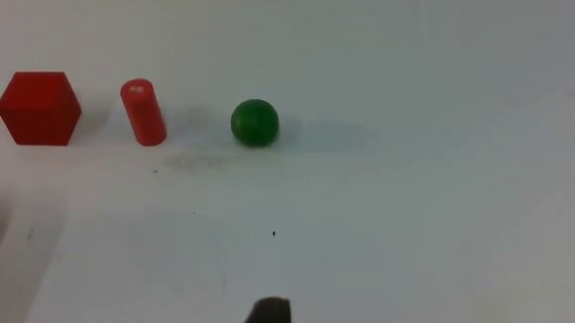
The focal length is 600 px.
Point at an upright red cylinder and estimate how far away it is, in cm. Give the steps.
Position in the image: (145, 112)
Edge pixels: (133, 79), (154, 145)
Apparent span = √((154 − 133)² + (145 − 79)²) = 69 px
Real span ≈ 6.6 cm
Distance from the camera = focal length × real span / apparent span = 600 × 6.6 / 69 = 57.4 cm
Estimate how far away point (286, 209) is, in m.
0.521
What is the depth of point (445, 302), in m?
0.459
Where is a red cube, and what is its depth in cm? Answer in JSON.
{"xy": [39, 107], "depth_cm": 54.0}
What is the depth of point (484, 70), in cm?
63.7
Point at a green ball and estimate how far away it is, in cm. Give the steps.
Position in the image: (254, 122)
Edge pixels: (230, 123), (279, 123)
Apparent span = 279 − 230 = 49 px
Real span ≈ 4.4 cm
Distance from the camera = focal length × real span / apparent span = 600 × 4.4 / 49 = 53.9 cm
